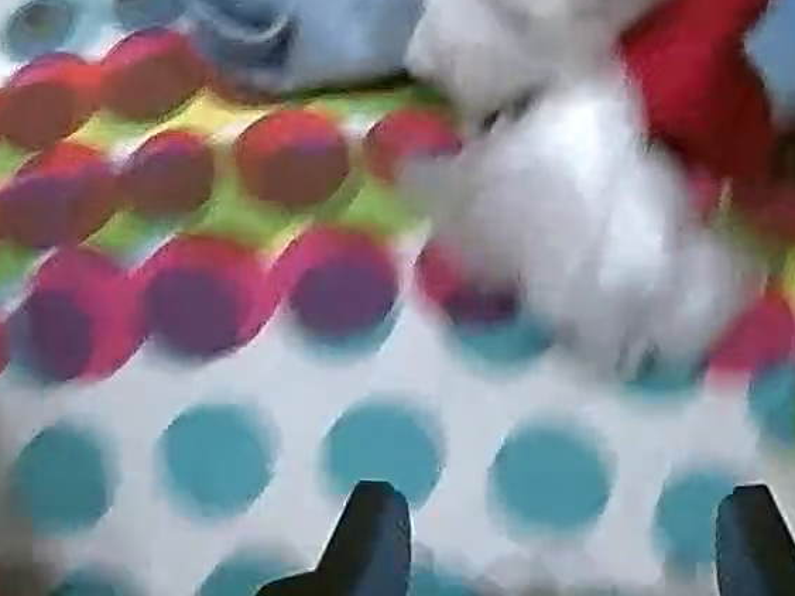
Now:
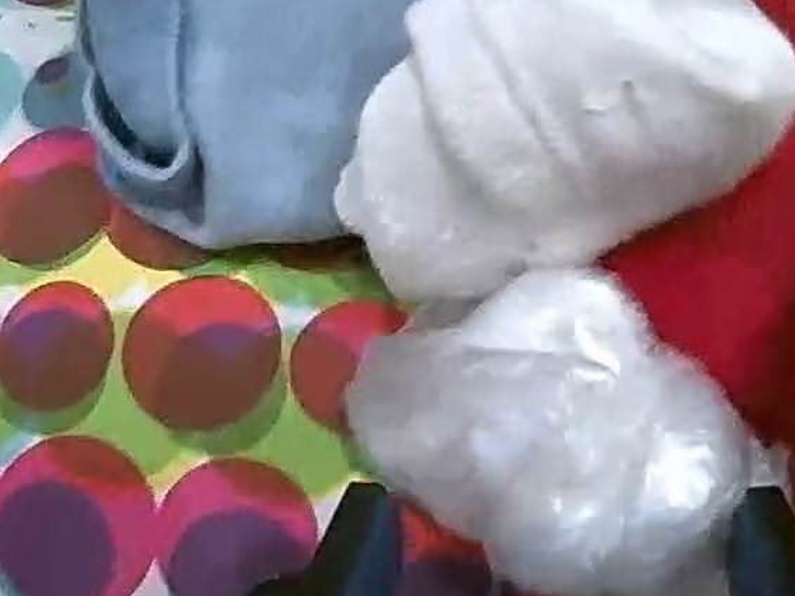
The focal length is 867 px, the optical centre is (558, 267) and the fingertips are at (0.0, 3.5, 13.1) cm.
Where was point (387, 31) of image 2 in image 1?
out of view
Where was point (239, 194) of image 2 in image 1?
[318, 48]
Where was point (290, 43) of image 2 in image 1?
out of view
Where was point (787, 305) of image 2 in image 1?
[718, 69]
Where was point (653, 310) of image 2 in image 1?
[635, 84]
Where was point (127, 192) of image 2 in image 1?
[224, 59]
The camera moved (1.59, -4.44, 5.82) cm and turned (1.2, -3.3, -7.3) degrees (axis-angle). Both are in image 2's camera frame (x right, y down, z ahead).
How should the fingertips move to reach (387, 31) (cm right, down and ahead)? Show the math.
Same point in image 1: out of view, so can't triangulate
Depth by eye ≈ 14.0 cm
Right of the camera ≈ -2.9 cm
Down from the camera ≈ -4.0 cm
Offset = (right, down, depth) - fingertips = (-2.9, -4.0, 14.0) - (0.0, 3.5, 13.1) = (-2.9, -7.5, 0.9) cm
Between the fingers? no
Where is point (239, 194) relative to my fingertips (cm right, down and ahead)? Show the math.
Same point in image 1: (318, 48)
Lens distortion: noticeable, but triangulation still works here
With the camera's turn undone = (318, 48) rotated by (-1.2, 3.3, 7.3) degrees = (400, 45)
Parallax in x = 400 - 239 = 161 px
Pixels from centre = 400 - 558 = -158 px
Depth = (focal length · move right - pixels from centre · move ahead) / parallax = (867 · 1.59 - (-158) · 5.82) / 161 = (1378.53 - (-919.56)) / 161 = 2298.09 / 161 = 14.3 cm
Right of the camera ≈ -5.5 cm
Down from the camera ≈ -1.3 cm
Offset = (right, down, depth) - fingertips = (-5.5, -1.3, 14.3) - (0.0, 3.5, 13.1) = (-5.5, -4.8, 1.2) cm
Between the fingers? no
